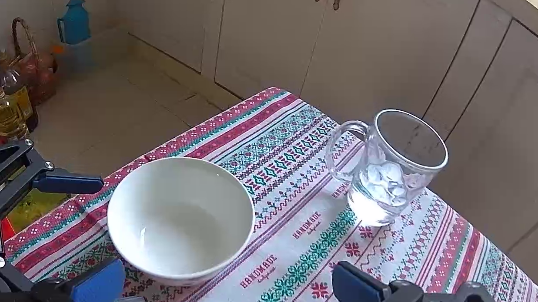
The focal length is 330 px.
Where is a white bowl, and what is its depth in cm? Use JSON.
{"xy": [181, 217], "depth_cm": 28.6}
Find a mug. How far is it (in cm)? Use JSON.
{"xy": [391, 149], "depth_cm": 24.3}
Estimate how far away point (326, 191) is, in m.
0.34
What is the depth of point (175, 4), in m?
1.16
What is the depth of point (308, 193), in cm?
33.0
